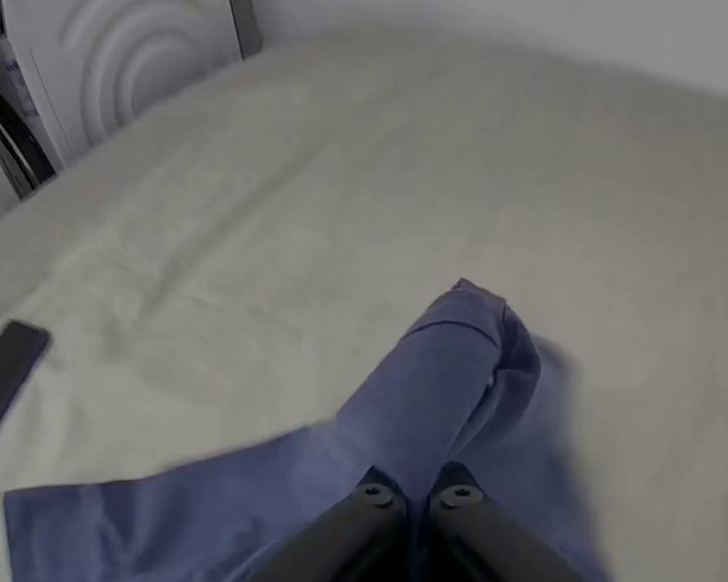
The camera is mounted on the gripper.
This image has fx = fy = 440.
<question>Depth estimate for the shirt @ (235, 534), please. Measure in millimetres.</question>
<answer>Around 217 millimetres</answer>
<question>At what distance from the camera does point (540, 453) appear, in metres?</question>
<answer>Around 0.23 metres</answer>
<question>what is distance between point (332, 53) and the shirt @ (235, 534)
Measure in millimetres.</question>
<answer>Around 820 millimetres</answer>
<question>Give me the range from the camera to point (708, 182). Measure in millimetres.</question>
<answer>Around 387 millimetres</answer>
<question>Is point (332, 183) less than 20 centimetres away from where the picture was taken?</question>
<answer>No</answer>
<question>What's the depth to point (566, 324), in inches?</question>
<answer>Around 11 inches</answer>
